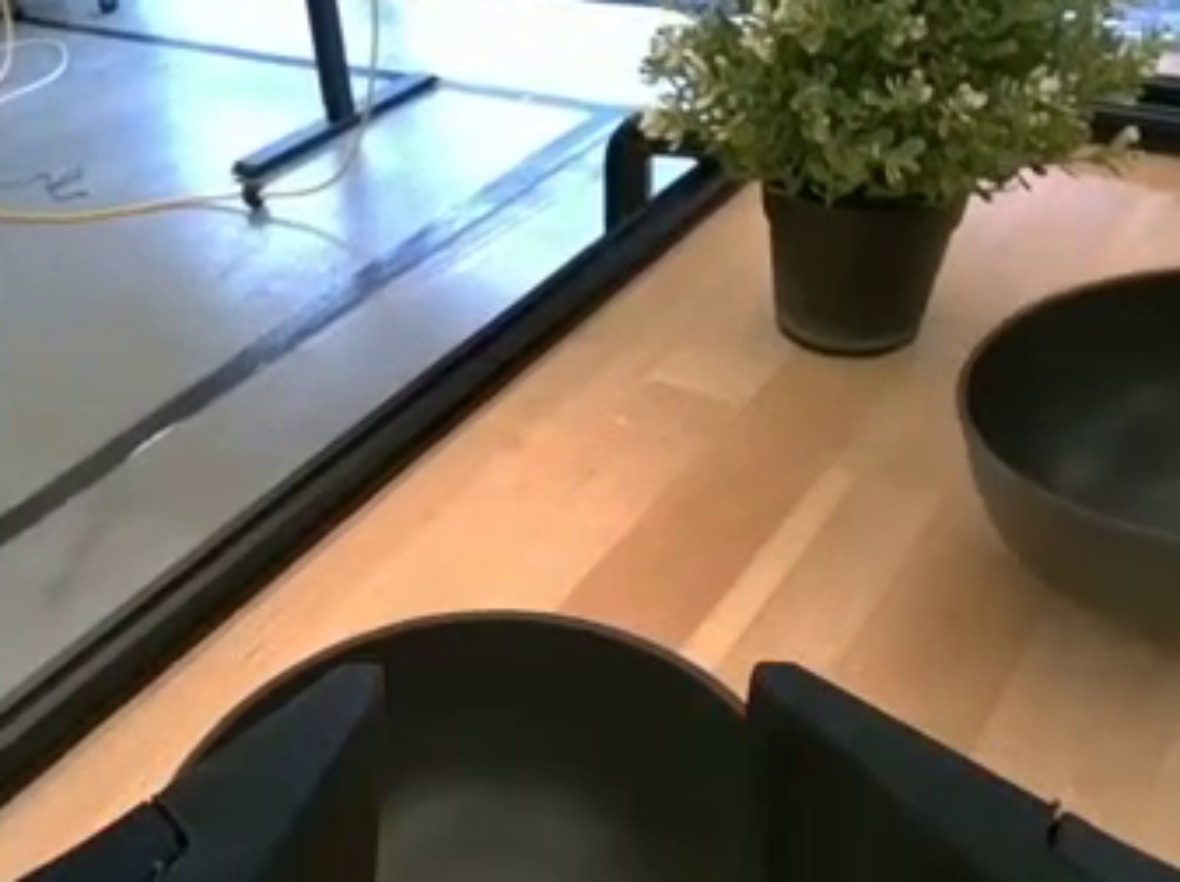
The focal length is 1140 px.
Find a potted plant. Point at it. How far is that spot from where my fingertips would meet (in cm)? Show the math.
Where the fingertips would meet: pixel (574, 718), depth ≈ 11.0 cm
Potted plant: pixel (898, 54), depth ≈ 39.8 cm
Ahead = object depth − fingertip depth = 39.8 − 11.0 = 28.8 cm
Right of the fingertips ≈ 14.1 cm
Down from the fingertips ≈ -18.4 cm
Straight-line distance = √(ahead² + right² + down²) = √(28.8² + 14.1² + (-18.4)²) = 37.0 cm
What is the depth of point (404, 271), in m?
2.468
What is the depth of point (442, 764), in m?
0.315
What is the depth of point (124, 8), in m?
4.197
